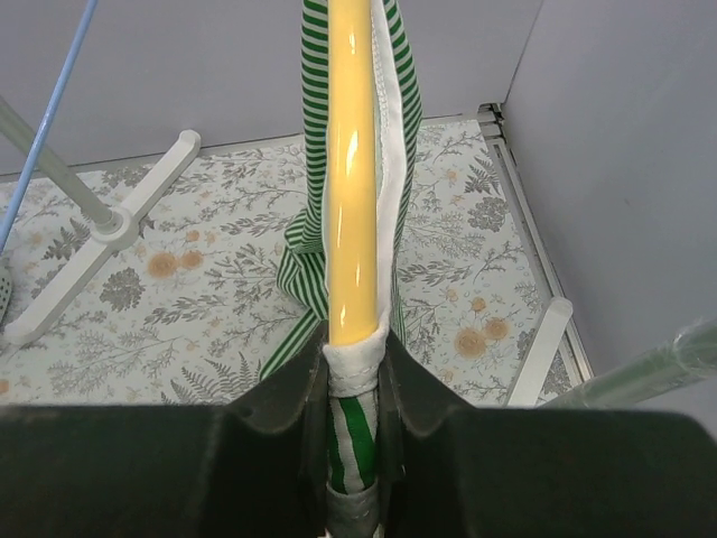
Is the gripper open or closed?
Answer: The gripper looks closed, with its dark fingers brought in around the cloth.
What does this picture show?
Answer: A striped green and white cloth hangs over a glossy yellow bar in front of a dark gripper, above a floor with a leaf and flower pattern and between plain grey walls.
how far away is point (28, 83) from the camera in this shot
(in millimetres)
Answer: Approximately 562 mm
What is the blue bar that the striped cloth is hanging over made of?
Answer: The bar the striped cloth hangs over is yellow, not blue, and I can't tell for sure what it's made of.
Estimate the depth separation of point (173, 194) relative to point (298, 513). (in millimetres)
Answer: Approximately 586 mm
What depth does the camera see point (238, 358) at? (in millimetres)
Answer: Approximately 553 mm
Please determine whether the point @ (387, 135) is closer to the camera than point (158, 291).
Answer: Yes
